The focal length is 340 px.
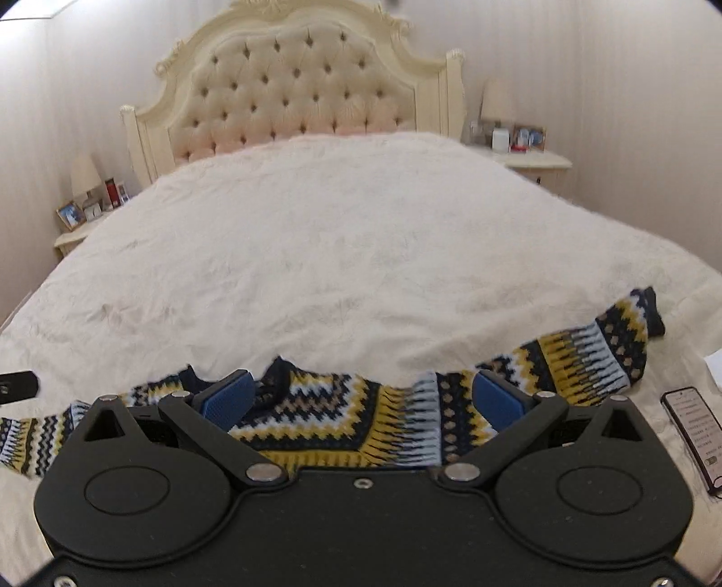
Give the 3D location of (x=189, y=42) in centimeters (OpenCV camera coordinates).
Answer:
(-85.5, -122.5, 110.3)

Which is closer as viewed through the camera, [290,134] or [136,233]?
[136,233]

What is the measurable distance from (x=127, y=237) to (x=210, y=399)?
1042 mm

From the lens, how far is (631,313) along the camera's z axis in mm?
304

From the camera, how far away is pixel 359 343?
479mm

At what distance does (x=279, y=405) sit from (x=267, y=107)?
146.7cm

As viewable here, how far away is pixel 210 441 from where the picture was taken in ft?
0.214

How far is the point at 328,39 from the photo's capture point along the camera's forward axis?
3.968 ft

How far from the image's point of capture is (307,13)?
1.120 metres

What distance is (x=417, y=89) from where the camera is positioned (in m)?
1.376

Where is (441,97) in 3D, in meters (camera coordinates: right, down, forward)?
(0.355, -0.955, 1.392)

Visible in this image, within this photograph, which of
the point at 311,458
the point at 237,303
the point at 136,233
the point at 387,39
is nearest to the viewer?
the point at 311,458

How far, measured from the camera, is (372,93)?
1384 millimetres

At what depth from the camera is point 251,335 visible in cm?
50.6

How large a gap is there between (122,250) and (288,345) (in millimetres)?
694

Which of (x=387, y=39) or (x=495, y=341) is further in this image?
(x=387, y=39)

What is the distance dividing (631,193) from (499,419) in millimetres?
1846

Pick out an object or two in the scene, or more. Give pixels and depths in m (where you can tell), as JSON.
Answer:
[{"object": "sweater", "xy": [352, 416], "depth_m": 0.368}, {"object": "phone", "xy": [695, 429]}]
